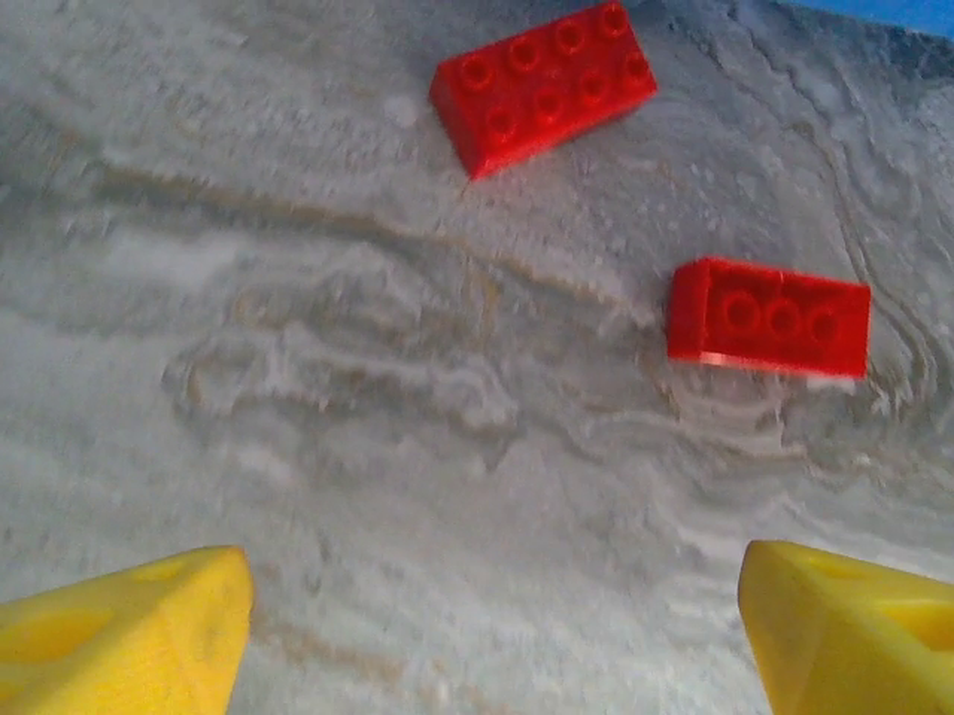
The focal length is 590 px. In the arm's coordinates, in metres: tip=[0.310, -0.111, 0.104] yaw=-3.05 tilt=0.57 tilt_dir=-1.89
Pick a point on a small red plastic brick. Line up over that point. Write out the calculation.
Small red plastic brick: pixel (531, 90)
Going straight down, the gripper lands at: (421, 491)
Offset right in the picture ≈ 0.030 m
Offset up in the picture ≈ 0.119 m
Picture right, in the arm's axes = (cos(yaw), sin(yaw)) = (cos(-3.05), sin(-3.05)) = (-0.996, -0.091)
Picture up, in the arm's axes = (-sin(yaw), cos(yaw)) = (0.091, -0.996)
Move = offset right × picture right + offset up × picture up = 0.030 × (-0.996, -0.091) + 0.119 × (0.091, -0.996) = (-0.019, -0.121) m
New position = tip + move = (0.310, -0.111) + (-0.019, -0.121) = (0.291, -0.232) m
Length of the move = √((-0.019)² + (-0.121)²) = 0.122 m
Lined up before the move (within 0.02 m)? 0.122 ≥ 0.02, so no
